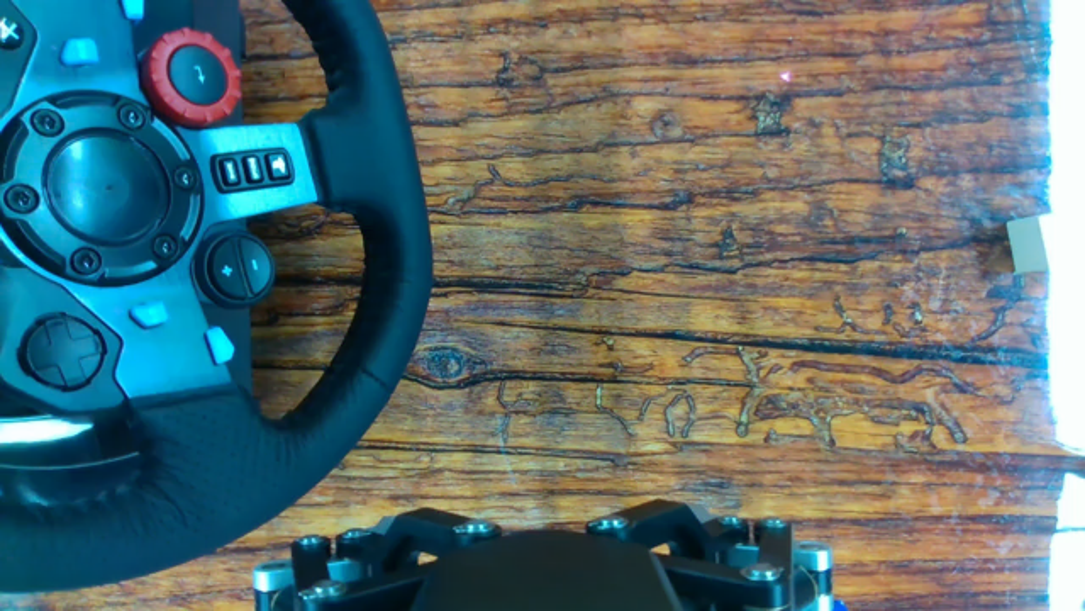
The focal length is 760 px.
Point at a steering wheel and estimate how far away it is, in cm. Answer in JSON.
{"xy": [231, 464], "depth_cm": 29.4}
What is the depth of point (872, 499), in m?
0.448
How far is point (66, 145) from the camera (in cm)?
26.5
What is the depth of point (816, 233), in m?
0.444
